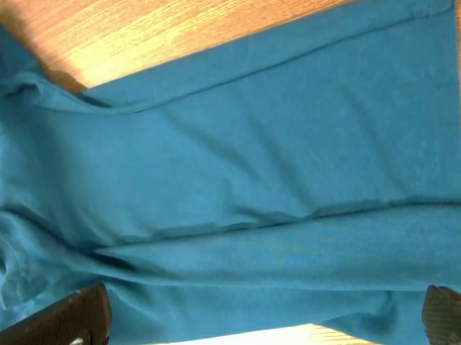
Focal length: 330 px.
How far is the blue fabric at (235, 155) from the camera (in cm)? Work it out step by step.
Actual size ~ 30.3 cm
Endpoints: (235, 41), (235, 332)
Size in the image = 332 - 41 = 291 px
Distance from the camera = focal length * actual size / size in the image = 330 * 30.3 / 291 = 34.4 cm
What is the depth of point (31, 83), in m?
0.413
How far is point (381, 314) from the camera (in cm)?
29.3
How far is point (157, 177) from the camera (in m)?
0.376
